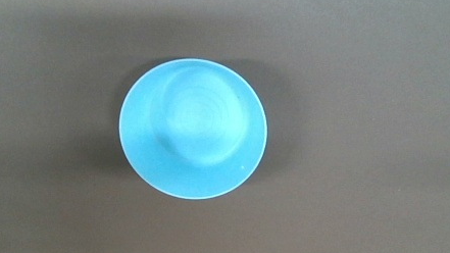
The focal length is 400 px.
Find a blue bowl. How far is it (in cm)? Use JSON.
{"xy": [193, 128], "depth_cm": 36.5}
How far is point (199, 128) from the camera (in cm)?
36.4
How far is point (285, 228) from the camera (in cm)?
40.5
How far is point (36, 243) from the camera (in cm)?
42.9
